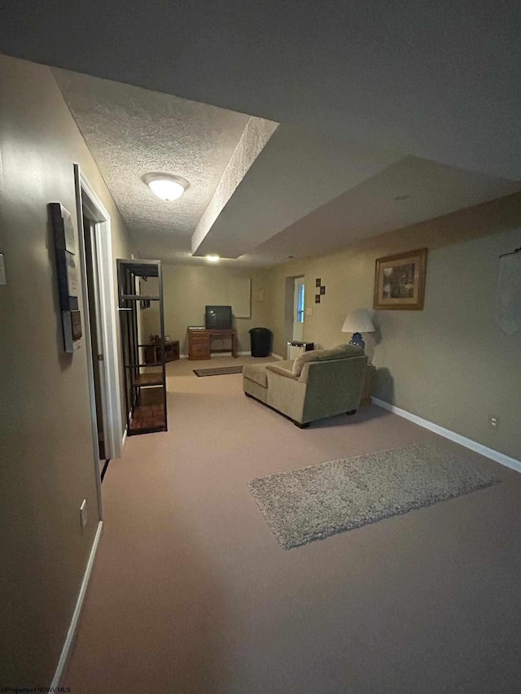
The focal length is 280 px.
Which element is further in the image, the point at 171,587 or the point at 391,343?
the point at 391,343

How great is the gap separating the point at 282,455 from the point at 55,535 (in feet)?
5.95

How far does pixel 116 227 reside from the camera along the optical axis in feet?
8.86

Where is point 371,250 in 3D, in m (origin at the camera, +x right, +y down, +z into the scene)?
(1.53, -1.33, 3.90)

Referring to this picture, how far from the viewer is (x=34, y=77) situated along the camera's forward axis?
103 centimetres

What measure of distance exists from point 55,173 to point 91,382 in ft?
3.40

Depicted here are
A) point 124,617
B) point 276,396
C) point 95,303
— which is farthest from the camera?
point 276,396

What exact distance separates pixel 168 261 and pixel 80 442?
18.2ft

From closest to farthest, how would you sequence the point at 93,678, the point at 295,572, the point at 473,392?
1. the point at 93,678
2. the point at 295,572
3. the point at 473,392

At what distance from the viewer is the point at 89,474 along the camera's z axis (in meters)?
1.53

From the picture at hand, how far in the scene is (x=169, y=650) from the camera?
112 cm

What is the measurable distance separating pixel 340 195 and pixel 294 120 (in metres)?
1.23

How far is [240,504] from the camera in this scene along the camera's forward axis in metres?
1.94

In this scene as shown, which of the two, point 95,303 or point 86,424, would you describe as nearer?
point 86,424

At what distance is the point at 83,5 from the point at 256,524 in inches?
88.7

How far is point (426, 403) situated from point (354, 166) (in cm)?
264

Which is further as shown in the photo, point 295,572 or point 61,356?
point 295,572

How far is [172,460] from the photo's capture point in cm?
247

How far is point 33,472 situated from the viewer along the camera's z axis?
2.95ft

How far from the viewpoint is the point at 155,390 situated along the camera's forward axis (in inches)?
175

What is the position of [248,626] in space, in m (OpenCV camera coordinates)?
(-0.05, 1.19, 1.21)

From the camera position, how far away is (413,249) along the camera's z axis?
10.7ft

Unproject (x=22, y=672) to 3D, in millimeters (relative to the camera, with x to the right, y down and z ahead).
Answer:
(-656, 898, 781)
